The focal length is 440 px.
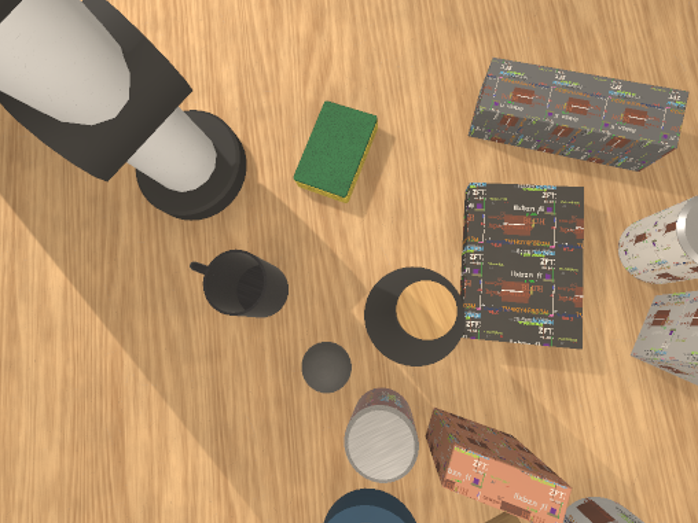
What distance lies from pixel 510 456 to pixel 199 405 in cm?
35.3

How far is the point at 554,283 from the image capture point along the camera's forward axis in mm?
481

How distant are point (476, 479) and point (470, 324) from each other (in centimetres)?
17.7

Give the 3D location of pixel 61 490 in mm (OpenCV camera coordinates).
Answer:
(-360, 287, 526)

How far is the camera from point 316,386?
1.545ft

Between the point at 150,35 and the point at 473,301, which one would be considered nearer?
the point at 473,301

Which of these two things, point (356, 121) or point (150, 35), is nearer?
point (356, 121)

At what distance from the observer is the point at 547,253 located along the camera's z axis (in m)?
0.49

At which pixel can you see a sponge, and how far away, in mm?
(335, 151), 526 mm

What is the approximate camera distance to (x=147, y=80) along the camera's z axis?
348 millimetres

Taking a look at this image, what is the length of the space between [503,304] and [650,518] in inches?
10.29

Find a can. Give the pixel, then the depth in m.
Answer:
(694,239), 0.401 m

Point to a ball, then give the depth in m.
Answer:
(326, 367), 0.465 m

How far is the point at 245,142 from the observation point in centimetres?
57.3

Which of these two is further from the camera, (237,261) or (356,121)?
(356,121)

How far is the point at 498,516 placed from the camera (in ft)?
1.57

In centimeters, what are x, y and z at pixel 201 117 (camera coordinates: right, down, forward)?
(-18.9, -18.4, 54.6)

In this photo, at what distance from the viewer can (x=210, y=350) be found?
53.6 centimetres

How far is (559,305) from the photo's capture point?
0.48 m

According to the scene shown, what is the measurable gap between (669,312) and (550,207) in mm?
154
